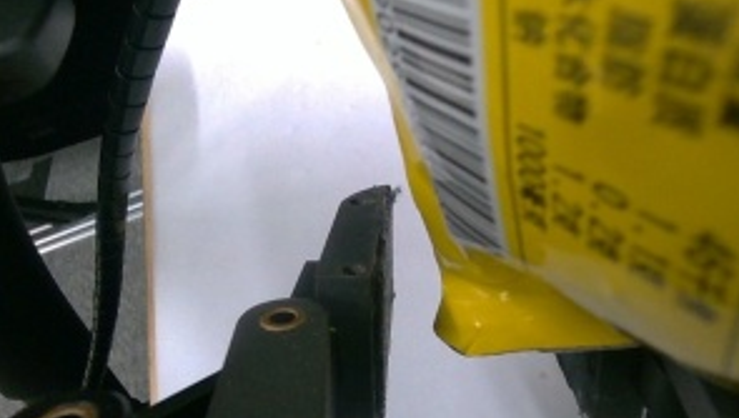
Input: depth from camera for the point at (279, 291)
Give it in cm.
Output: approximately 18.1 cm
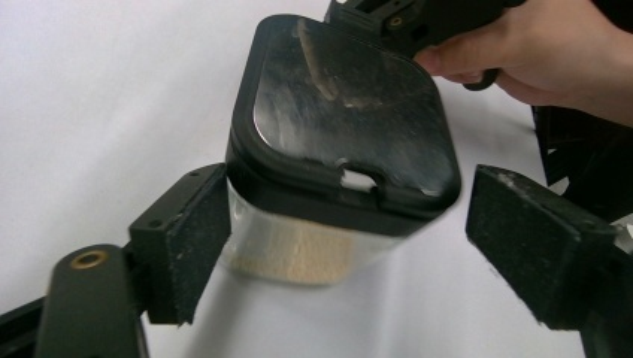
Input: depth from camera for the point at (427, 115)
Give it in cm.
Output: approximately 12.2 cm
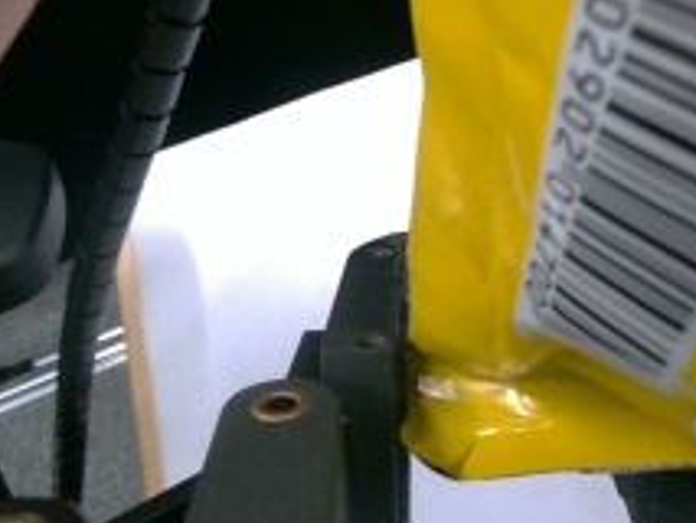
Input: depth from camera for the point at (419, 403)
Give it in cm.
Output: approximately 8.5 cm
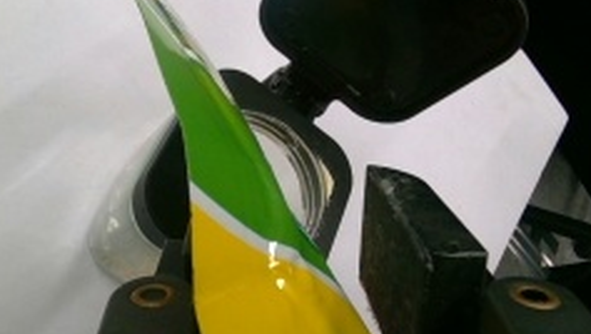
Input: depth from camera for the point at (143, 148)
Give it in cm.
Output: approximately 25.9 cm
